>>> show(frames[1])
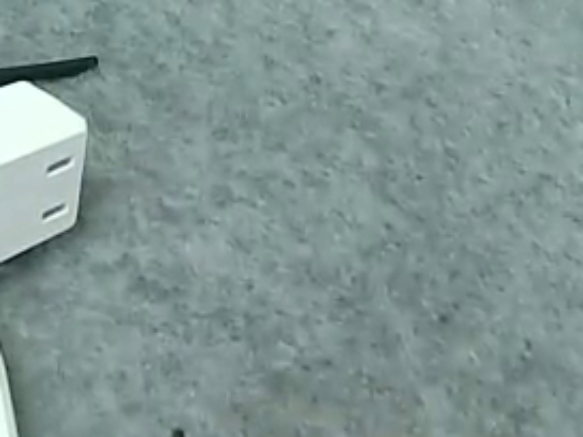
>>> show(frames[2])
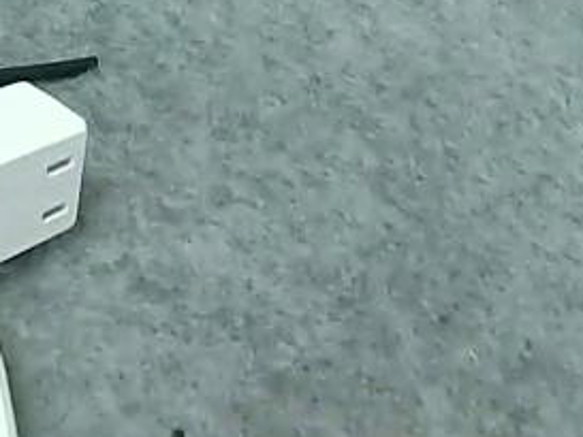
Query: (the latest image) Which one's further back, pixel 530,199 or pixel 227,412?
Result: pixel 530,199
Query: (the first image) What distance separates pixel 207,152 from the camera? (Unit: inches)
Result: 10.1 in
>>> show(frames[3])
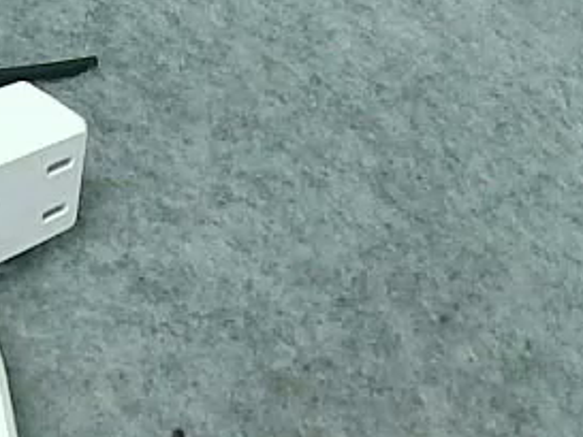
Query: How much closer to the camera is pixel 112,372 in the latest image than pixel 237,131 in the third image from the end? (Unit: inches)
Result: 2.5 in
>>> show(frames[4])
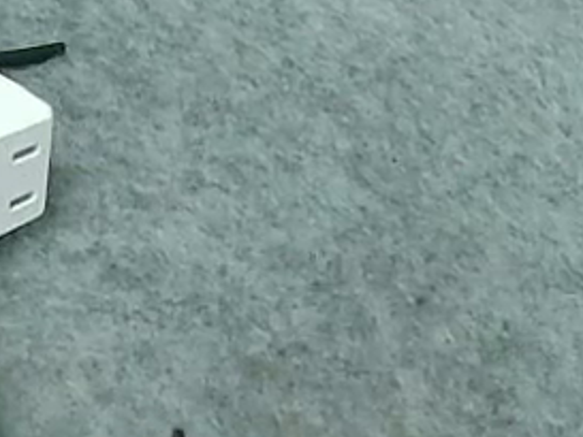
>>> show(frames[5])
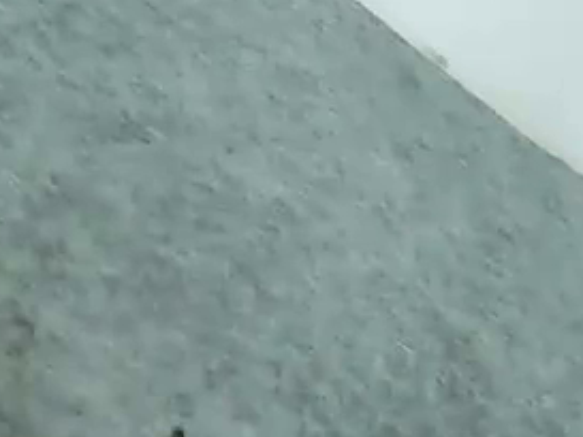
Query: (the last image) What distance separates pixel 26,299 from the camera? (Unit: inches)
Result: 9.2 in
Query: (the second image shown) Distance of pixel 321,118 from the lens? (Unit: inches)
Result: 11.3 in
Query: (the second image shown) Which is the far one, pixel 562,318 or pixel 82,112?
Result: pixel 562,318
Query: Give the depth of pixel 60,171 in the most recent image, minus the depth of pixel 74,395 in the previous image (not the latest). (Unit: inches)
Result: 2.8 in
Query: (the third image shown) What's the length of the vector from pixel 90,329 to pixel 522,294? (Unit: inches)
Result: 5.4 in
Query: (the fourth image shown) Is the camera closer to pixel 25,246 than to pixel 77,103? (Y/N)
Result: Y
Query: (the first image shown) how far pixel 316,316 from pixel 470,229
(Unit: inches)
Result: 2.9 in
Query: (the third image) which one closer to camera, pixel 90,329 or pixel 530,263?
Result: pixel 90,329
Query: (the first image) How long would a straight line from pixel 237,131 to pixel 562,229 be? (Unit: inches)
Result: 4.6 in
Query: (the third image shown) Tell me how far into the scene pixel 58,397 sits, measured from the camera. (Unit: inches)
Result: 7.7 in
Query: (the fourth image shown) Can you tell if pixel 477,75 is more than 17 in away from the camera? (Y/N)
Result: N
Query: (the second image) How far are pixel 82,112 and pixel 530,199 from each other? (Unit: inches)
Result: 5.9 in
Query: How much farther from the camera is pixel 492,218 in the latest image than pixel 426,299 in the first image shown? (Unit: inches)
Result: 6.6 in
